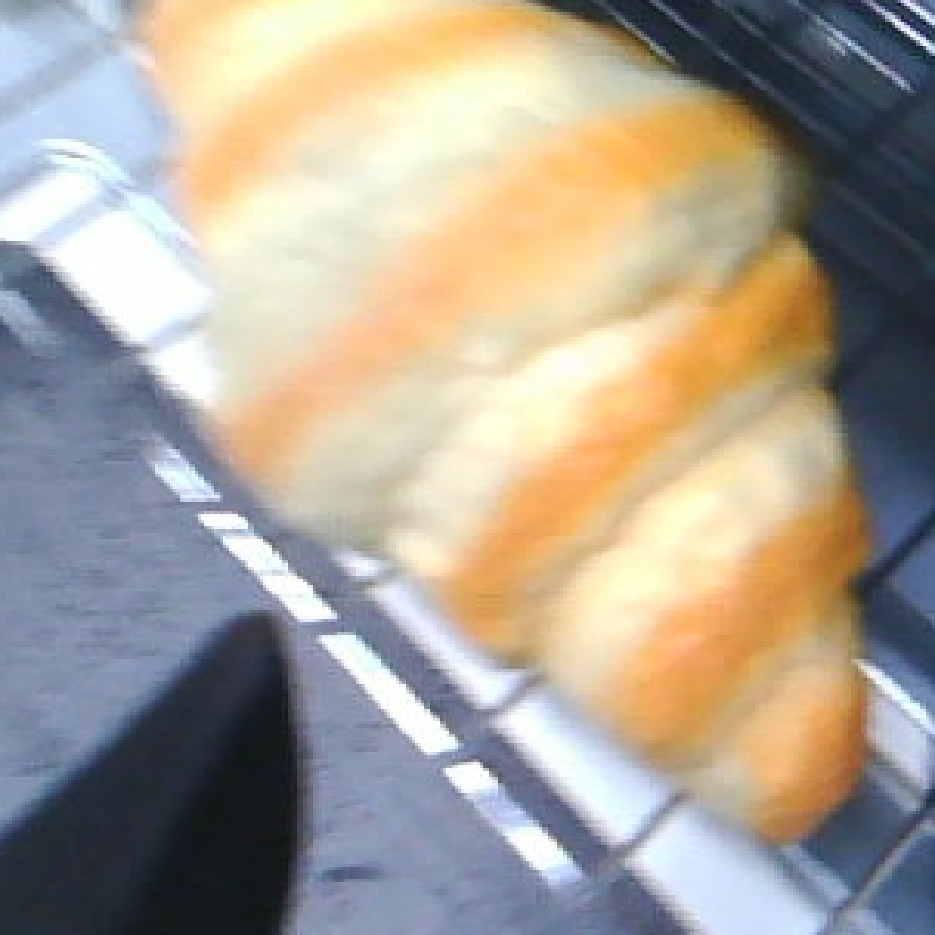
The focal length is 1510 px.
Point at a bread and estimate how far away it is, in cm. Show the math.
Position in the image: (518, 329)
Edges: (354, 544), (674, 73)
Apparent size = √((674 - 354)² + (544 - 73)²) = 569 px
Real size ≈ 7.0 cm
Distance from the camera = focal length × real size / apparent size = 1510 × 7.0 / 569 = 18.6 cm
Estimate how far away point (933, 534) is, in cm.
25.8
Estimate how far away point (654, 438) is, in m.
0.17
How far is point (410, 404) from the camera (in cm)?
17.2
